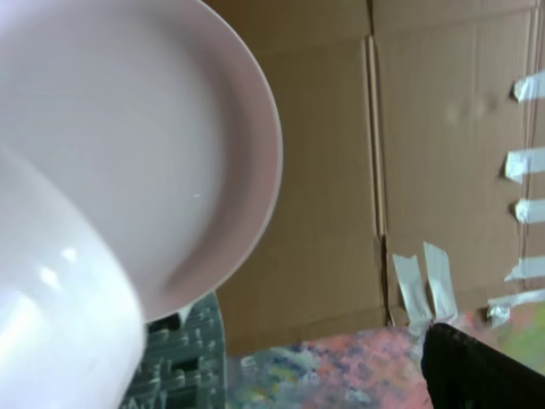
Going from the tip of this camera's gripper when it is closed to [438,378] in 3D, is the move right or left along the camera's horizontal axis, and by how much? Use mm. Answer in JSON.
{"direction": "right", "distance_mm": 47}

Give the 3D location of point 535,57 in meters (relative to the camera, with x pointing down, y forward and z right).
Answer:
(-0.269, 0.702, 0.479)

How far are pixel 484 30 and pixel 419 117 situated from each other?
180mm

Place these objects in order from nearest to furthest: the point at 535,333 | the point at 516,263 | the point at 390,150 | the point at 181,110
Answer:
the point at 181,110
the point at 390,150
the point at 516,263
the point at 535,333

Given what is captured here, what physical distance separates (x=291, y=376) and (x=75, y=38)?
0.822 metres

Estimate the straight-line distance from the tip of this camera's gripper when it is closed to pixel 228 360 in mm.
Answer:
761

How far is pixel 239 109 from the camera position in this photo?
0.693 ft

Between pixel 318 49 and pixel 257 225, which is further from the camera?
pixel 318 49

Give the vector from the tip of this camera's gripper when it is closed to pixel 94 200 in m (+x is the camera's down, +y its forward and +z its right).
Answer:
(-0.036, 0.089, -0.084)

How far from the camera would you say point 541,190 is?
2.599 ft

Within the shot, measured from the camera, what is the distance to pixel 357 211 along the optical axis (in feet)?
2.439

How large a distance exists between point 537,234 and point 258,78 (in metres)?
0.859

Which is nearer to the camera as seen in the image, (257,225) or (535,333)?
(257,225)

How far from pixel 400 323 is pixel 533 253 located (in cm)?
32.4

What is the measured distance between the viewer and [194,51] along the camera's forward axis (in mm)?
191

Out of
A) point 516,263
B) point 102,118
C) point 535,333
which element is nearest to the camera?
point 102,118

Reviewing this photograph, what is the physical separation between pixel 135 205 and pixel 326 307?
26.13 inches

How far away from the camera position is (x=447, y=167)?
745mm

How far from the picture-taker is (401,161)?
2.383 feet

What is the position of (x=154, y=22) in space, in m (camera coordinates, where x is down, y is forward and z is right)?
(-0.090, 0.177, -0.058)

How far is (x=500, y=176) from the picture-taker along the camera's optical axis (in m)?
0.769

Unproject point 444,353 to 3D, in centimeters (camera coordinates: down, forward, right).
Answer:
(3.5, 8.8, 4.0)

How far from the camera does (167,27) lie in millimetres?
180

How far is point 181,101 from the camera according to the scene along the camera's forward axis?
200mm

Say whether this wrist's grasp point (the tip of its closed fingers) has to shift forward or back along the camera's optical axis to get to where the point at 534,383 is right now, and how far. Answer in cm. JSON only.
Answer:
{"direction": "back", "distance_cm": 2.9}

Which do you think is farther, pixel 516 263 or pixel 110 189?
pixel 516 263

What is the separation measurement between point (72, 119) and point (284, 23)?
1.747 ft
